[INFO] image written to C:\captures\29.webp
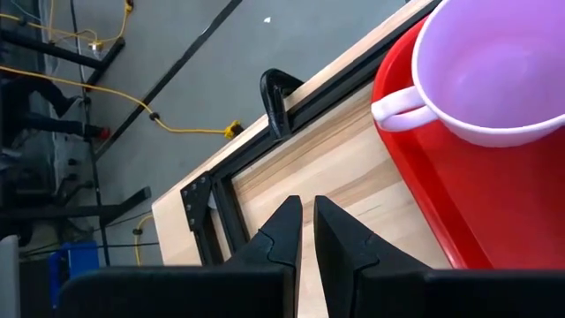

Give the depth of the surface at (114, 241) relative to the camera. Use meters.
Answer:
2.3
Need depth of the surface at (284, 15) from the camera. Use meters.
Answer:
1.5
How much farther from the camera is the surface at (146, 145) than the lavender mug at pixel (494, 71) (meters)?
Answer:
1.9
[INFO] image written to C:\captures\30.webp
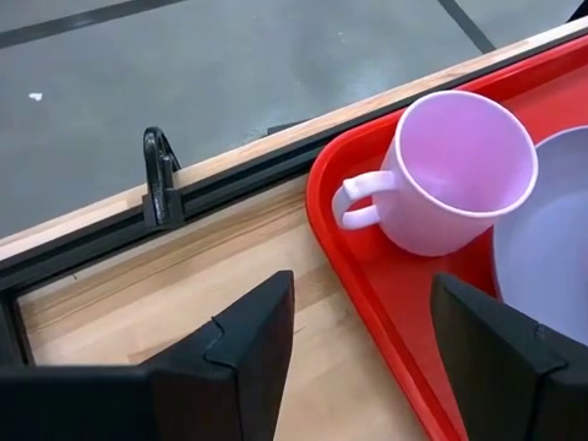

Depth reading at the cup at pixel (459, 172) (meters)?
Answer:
0.3
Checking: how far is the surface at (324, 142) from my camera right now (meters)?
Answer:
0.3
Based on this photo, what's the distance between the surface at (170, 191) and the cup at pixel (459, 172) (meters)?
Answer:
0.2
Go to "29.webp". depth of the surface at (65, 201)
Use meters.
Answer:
3.0
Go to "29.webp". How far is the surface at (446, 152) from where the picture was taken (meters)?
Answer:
0.2
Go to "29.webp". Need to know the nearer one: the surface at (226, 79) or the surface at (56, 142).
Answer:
surface at (226, 79)
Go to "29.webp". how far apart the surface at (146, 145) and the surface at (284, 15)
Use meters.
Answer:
1.4
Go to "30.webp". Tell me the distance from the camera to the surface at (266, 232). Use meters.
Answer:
0.3
